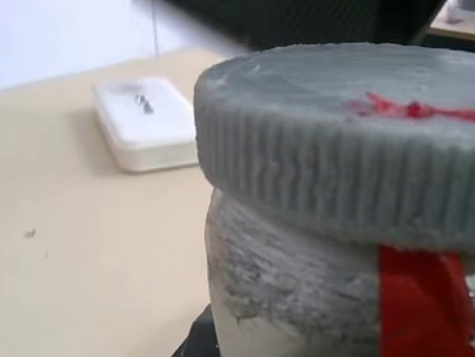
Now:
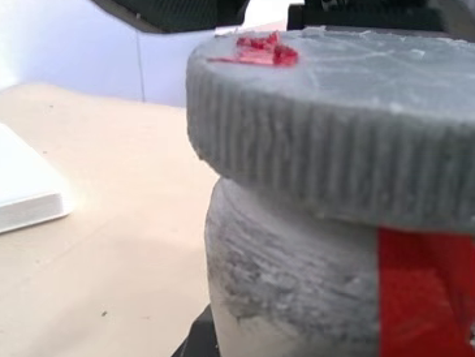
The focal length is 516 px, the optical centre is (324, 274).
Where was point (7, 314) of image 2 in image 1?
[154, 243]
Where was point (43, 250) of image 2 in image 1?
[190, 193]
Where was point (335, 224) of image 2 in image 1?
moved
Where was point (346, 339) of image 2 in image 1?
moved
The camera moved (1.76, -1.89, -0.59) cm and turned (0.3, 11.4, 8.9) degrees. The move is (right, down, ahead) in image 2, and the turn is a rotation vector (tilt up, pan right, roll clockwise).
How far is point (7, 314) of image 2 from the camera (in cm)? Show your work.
Same point in image 1: (154, 243)
Lens distortion: too large to triangulate
Depth by eye ≈ 28.8 cm
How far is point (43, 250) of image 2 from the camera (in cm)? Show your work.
Same point in image 1: (190, 193)
Lens distortion: small
Corrected for the turn = (190, 193) rotated by (-0.3, -11.4, -8.9) degrees = (61, 221)
Parallax in y = 221 - 250 = -29 px
Pixels from centre = 221 - 274 = -53 px
Depth = (focal length * move down - pixels from centre * move ahead) / parallax = (516 * (-1.89) - (-53) * (-0.59)) / (-29) = (-975.24 - 31.27) / (-29) = -1006.51 / (-29) = 34.7 cm
